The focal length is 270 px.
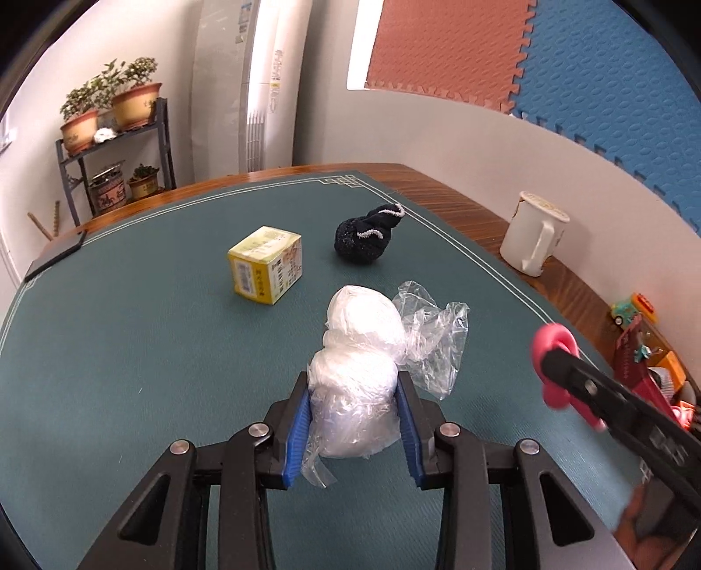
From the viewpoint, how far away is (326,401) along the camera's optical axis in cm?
9.6

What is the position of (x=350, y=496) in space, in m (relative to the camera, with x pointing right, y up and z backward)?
(-0.002, -0.104, -0.123)

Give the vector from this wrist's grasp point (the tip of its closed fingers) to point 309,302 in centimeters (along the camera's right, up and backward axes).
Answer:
(-3.9, 4.0, -10.6)

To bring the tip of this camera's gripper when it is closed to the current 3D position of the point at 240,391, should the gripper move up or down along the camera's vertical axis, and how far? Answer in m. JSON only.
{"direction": "down", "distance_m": 0.022}

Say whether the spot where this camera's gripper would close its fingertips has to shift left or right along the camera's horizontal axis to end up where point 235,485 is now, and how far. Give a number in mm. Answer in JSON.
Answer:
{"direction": "left", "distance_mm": 29}

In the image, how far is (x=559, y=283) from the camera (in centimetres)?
33.1

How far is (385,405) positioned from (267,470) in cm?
5.4

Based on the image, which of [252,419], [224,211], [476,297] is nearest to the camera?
[252,419]

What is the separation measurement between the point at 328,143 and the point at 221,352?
1108 mm

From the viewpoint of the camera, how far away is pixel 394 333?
10.9 centimetres

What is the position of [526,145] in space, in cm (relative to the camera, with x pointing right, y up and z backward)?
(33.7, 31.7, -37.6)

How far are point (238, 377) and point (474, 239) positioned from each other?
36.9 cm

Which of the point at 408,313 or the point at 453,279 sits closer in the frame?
the point at 408,313

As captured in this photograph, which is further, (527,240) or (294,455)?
(527,240)

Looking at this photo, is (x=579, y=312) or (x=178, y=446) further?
(x=579, y=312)

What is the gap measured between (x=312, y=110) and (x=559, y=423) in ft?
4.663

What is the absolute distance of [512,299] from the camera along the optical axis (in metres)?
0.273

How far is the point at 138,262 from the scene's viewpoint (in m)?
0.254

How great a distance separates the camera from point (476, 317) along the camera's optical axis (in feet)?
0.804

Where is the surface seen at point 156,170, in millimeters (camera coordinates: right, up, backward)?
(-985, 684, -944)

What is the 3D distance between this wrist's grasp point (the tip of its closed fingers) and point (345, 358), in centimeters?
3.3

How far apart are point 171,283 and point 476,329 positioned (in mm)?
309

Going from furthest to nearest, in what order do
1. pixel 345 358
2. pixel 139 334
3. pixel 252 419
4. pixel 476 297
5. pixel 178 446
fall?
1. pixel 476 297
2. pixel 139 334
3. pixel 252 419
4. pixel 345 358
5. pixel 178 446

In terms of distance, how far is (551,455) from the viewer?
5.59 inches

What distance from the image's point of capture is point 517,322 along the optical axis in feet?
0.810

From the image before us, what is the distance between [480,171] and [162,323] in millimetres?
626

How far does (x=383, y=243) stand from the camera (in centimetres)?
26.5
